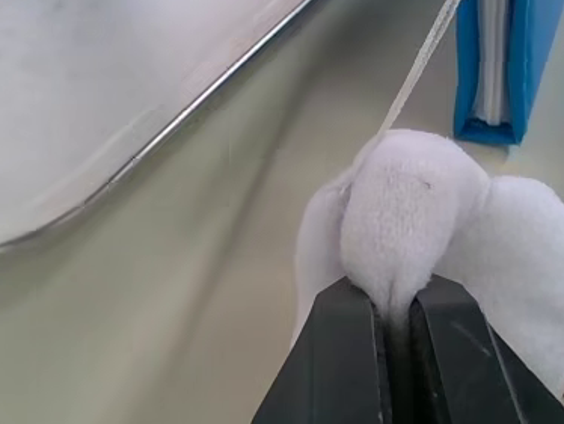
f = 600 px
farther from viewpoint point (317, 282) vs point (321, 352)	Point (317, 282)
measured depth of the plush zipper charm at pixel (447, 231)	0.09 m
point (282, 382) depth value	0.07 m
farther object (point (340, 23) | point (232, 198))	Point (340, 23)
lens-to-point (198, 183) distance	0.19 m
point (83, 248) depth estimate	0.17 m
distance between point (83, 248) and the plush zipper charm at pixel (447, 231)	0.12 m
